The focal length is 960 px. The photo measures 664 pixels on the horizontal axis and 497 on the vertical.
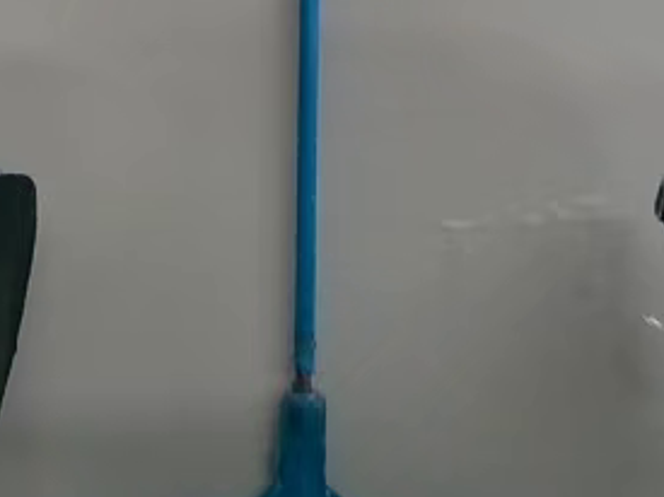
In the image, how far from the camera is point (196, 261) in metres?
0.113

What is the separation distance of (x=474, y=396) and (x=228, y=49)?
5.1 centimetres

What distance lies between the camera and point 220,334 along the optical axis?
0.112m

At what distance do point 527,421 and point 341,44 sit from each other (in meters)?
0.050

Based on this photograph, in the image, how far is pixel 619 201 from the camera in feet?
0.378

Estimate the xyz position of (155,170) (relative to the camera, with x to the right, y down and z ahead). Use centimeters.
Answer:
(-2.1, -0.9, 11.4)

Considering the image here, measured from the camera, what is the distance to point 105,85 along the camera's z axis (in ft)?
0.377

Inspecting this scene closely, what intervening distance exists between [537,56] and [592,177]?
1.7 cm

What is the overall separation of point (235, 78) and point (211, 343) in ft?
0.105

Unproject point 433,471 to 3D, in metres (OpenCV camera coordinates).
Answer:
(0.011, 0.025, 0.111)

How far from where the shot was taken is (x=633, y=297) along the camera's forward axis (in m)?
0.113

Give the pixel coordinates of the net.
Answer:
(303,283)

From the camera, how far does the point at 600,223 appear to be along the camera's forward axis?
0.115 meters

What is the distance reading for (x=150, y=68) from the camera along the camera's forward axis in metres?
0.115

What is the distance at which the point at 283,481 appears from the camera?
0.356 feet
